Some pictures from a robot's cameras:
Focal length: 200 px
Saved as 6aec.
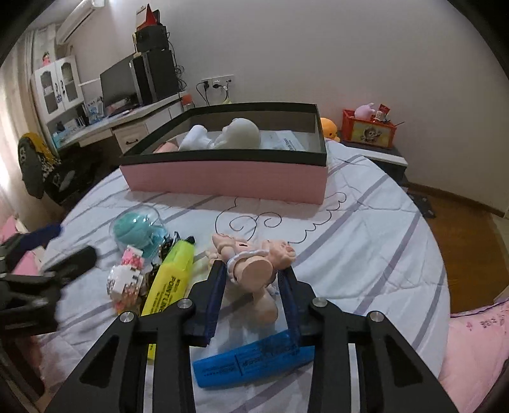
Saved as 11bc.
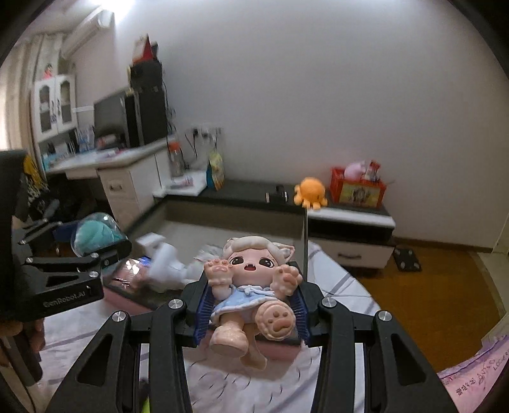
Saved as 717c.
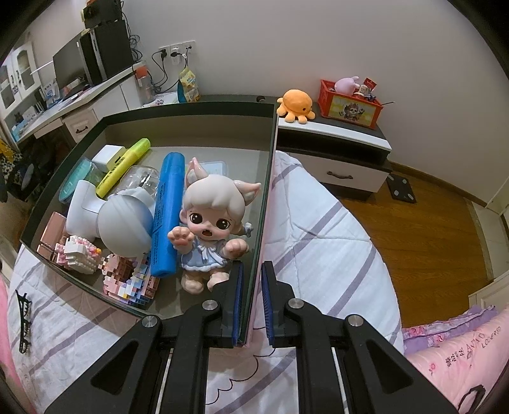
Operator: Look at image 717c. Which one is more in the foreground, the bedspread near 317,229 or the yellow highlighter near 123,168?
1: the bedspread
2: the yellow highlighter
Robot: 1
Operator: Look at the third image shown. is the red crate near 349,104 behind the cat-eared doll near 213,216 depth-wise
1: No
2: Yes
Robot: 2
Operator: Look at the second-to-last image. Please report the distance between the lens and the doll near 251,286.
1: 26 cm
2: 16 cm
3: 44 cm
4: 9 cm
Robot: 4
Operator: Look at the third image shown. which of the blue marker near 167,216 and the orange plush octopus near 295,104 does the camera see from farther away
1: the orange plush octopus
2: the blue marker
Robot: 1
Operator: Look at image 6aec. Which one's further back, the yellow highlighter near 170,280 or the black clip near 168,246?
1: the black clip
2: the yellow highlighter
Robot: 1
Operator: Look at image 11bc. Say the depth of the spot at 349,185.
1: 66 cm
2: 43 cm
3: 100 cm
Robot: 3
